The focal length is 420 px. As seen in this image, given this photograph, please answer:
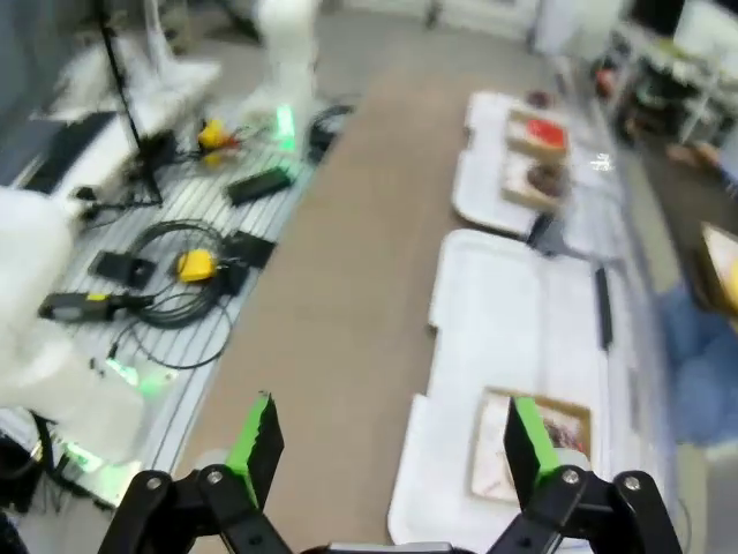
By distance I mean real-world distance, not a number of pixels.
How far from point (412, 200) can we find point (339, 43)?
3020 millimetres

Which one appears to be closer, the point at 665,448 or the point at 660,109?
the point at 665,448

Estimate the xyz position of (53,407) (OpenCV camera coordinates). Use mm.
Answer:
(-357, 137, 362)

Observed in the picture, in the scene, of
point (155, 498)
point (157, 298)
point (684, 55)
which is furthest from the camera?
point (684, 55)

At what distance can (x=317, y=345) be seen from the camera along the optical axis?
0.512 meters

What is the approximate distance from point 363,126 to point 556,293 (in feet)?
1.626

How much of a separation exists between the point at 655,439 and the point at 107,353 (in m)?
0.720

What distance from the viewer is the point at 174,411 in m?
0.589

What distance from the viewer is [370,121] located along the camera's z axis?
2.670 ft

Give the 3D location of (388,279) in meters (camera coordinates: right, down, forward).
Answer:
(0.026, -0.009, 0.579)

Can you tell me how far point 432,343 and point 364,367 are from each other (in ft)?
0.308

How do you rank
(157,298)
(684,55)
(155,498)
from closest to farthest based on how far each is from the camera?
(155,498), (157,298), (684,55)

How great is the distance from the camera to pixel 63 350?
1.242 feet

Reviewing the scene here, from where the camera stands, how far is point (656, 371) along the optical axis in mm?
326

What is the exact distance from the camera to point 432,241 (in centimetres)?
62.8

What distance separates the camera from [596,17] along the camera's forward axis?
294.3 cm

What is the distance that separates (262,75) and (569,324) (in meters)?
2.771

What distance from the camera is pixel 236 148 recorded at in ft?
3.091

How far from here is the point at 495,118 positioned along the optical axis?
2.804ft

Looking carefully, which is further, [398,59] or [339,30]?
[339,30]

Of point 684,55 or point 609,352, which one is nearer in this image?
point 609,352

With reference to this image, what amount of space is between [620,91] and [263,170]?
112.19 inches

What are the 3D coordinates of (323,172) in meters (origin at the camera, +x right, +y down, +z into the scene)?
(-0.080, -0.199, 0.709)
